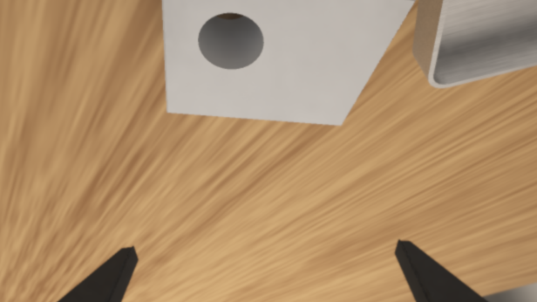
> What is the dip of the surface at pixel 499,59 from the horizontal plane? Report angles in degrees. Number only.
90
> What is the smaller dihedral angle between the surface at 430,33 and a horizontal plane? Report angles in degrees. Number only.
90
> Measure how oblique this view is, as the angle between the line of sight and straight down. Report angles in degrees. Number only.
54
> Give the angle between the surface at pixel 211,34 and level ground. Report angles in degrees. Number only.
90
